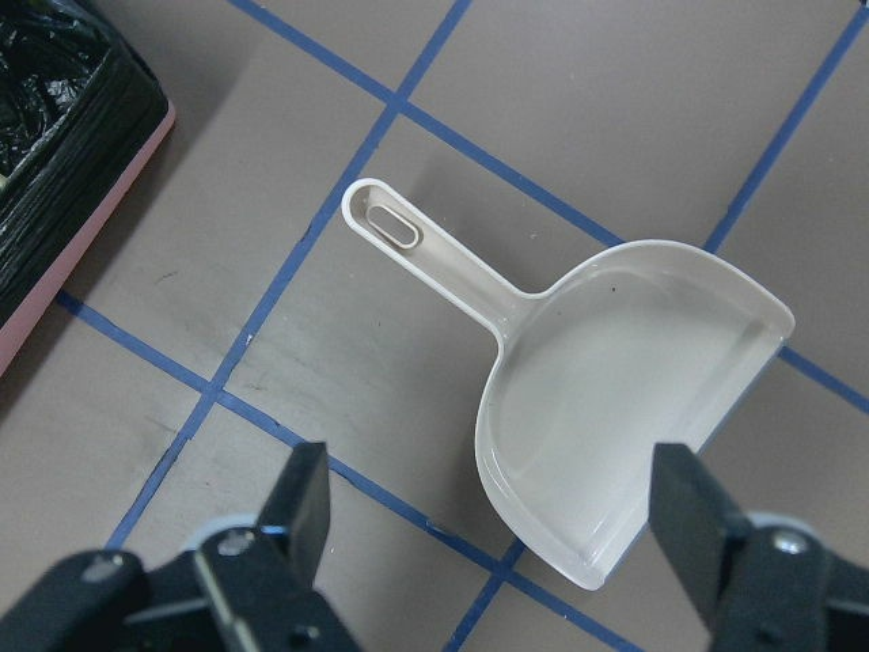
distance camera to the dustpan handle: 439mm
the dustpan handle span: 149mm
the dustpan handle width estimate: 36mm
